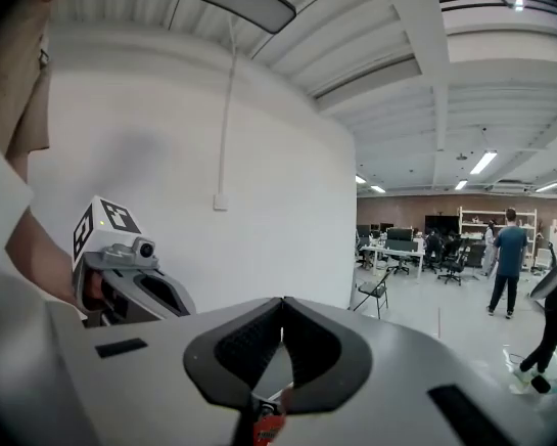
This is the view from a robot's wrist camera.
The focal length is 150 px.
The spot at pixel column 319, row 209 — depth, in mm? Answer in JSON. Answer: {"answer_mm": 1548}
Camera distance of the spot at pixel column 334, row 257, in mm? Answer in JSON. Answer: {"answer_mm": 1789}
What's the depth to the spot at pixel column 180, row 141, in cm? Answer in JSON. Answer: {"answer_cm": 73.8}
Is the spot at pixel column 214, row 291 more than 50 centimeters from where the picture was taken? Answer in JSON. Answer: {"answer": true}
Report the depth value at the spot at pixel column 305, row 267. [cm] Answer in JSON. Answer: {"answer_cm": 144.1}
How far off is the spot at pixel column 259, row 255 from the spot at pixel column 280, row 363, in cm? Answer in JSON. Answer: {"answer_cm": 100.1}
